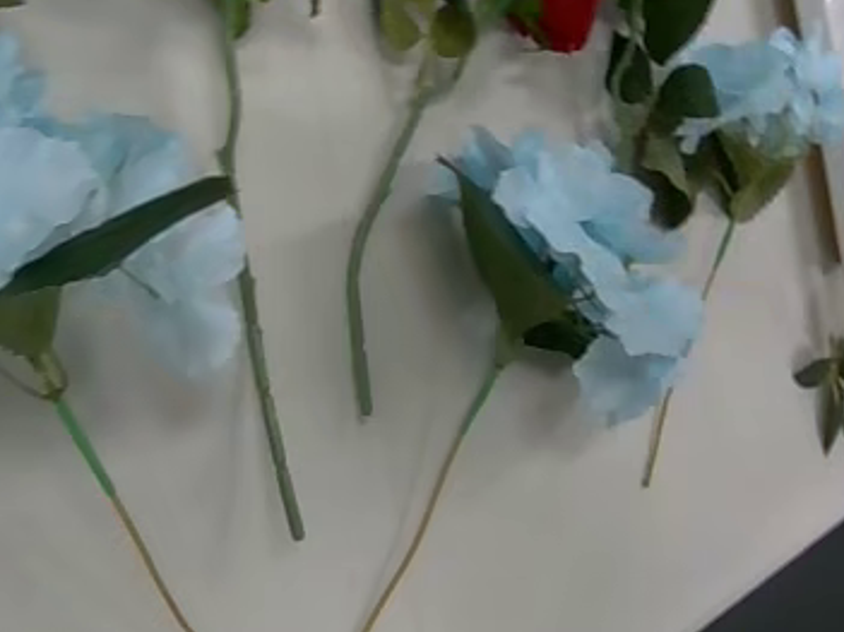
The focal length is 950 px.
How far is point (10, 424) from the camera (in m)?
0.352
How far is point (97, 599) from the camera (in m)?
0.371
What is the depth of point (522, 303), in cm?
47.0
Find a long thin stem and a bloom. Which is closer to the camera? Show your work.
Long thin stem: pixel (498, 359), depth ≈ 51.3 cm
Bloom: pixel (592, 231), depth ≈ 44.5 cm
Comparison: 44.5 < 51.3
Closer: bloom
